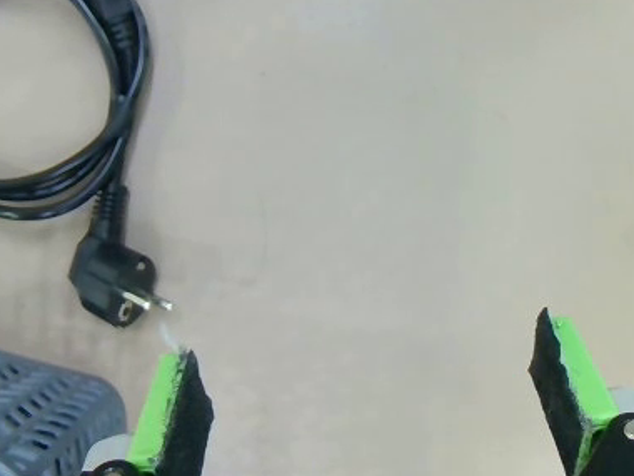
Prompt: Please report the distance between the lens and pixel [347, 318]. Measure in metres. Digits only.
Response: 0.301

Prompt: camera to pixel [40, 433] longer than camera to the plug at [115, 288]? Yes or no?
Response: No.

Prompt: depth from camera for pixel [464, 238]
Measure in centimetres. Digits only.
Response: 29.5

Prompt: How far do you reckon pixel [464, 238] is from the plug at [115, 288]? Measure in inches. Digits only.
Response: 6.7

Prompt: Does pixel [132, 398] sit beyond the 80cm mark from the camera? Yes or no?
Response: No.

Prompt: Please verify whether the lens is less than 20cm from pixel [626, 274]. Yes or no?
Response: No.

